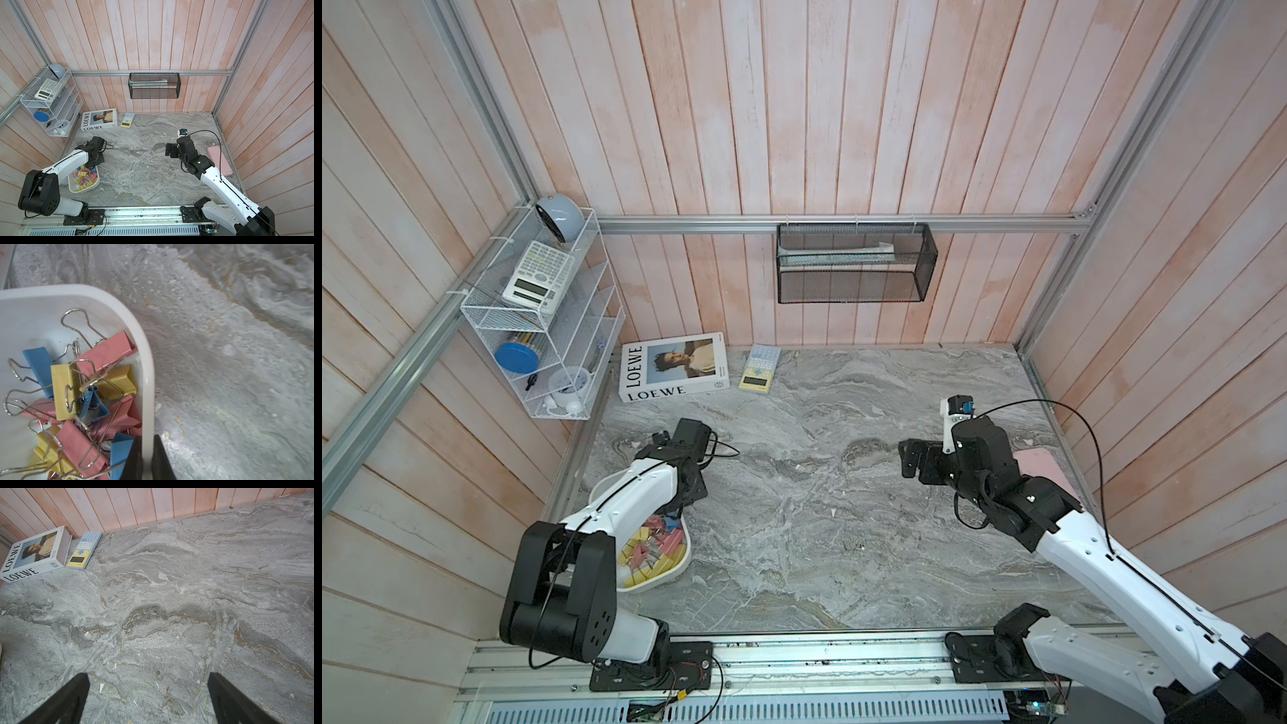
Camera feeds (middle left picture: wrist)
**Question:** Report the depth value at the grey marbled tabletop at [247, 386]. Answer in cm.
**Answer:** 13 cm

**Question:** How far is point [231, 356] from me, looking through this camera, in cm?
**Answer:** 13 cm

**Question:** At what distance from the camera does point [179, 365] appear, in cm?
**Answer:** 13 cm

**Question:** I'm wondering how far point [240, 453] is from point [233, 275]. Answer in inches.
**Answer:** 6 in

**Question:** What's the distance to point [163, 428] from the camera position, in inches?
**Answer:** 5 in

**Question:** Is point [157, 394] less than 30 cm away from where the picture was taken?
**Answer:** yes

